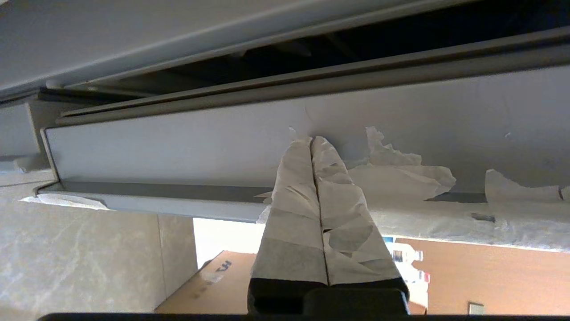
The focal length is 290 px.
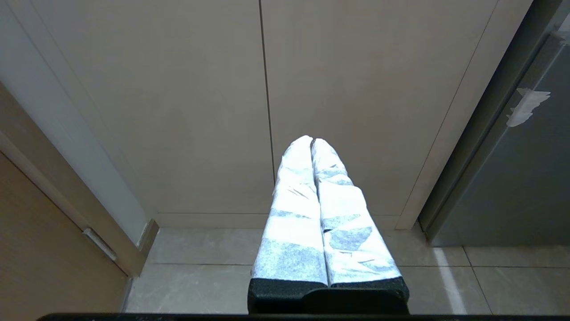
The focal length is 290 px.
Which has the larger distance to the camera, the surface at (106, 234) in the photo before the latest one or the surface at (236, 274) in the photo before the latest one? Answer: the surface at (236, 274) in the photo before the latest one
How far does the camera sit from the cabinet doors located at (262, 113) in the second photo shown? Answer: about 76.7cm
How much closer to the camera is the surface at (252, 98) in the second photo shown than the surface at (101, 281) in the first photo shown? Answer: 29.6cm
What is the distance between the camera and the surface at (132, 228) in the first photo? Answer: about 114.5cm
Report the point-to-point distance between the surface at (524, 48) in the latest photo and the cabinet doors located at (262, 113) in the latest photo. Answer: about 59.9cm
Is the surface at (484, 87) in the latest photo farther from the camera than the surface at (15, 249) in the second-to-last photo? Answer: no
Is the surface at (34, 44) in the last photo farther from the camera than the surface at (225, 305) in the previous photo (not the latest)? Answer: no
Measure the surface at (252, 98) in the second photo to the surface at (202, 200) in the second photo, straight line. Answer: about 49.2cm
